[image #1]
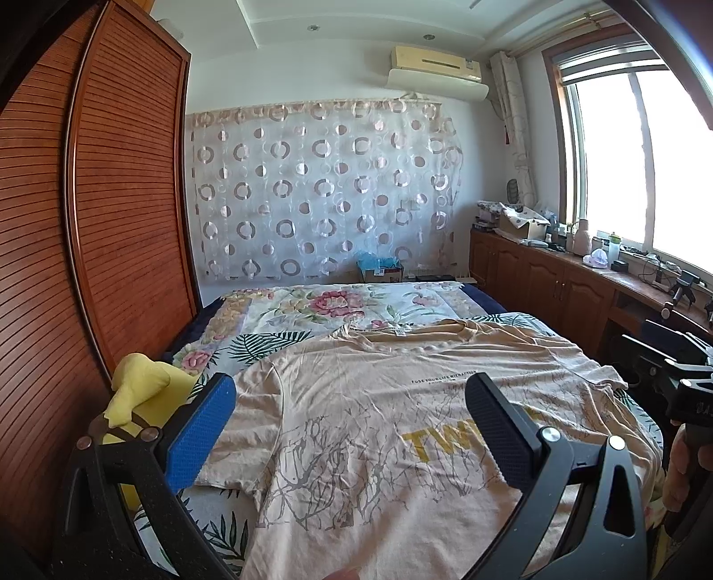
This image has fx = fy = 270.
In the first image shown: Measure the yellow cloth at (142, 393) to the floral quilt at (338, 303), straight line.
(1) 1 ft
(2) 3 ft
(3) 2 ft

(2) 3 ft

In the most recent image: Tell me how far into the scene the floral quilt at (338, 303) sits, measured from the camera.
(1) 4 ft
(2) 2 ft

(1) 4 ft

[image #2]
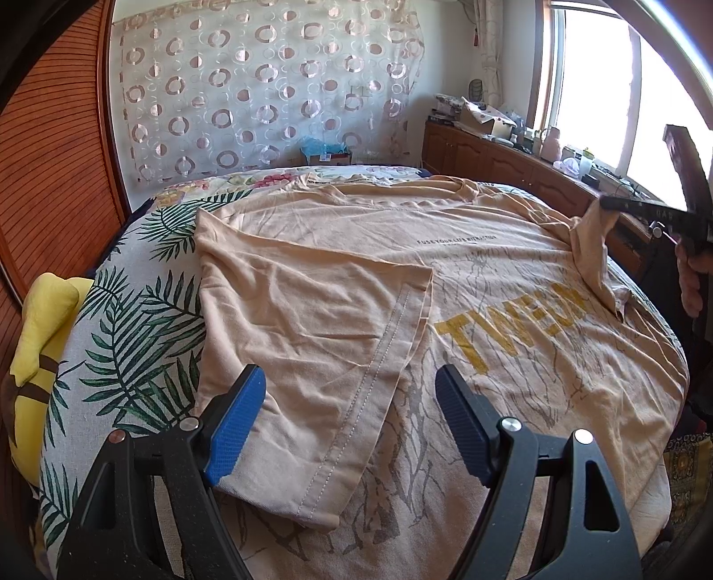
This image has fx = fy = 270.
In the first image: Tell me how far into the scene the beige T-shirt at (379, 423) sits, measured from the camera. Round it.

1 ft

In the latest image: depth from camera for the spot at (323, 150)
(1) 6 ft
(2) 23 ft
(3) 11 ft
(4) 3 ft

(1) 6 ft

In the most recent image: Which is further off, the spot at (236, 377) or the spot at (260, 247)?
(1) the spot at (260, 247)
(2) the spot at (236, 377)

(1) the spot at (260, 247)

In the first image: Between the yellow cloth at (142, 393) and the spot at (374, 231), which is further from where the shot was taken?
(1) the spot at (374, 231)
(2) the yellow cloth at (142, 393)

(1) the spot at (374, 231)

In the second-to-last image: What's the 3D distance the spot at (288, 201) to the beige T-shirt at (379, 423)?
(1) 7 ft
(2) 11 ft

(1) 7 ft

